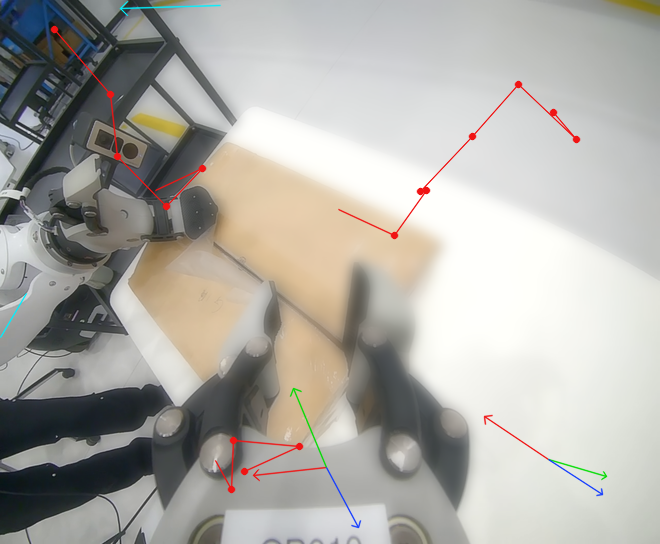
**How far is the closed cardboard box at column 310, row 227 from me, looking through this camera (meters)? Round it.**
0.24 meters from the camera.

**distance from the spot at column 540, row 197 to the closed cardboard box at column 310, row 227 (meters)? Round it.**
Close to 1.05 meters.

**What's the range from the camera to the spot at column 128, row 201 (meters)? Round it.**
0.25 meters from the camera.

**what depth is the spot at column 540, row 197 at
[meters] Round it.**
0.86 meters.

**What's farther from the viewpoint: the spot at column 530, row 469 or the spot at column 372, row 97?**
Farther: the spot at column 372, row 97

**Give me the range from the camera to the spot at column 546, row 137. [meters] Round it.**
It's 0.90 meters away.

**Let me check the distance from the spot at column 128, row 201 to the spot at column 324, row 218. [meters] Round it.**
My estimate is 0.20 meters.

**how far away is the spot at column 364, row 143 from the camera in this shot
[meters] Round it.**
About 1.15 meters from the camera.

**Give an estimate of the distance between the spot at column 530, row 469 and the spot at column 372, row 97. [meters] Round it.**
1.47 meters or so.

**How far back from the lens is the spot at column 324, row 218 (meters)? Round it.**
It's 0.24 meters away.

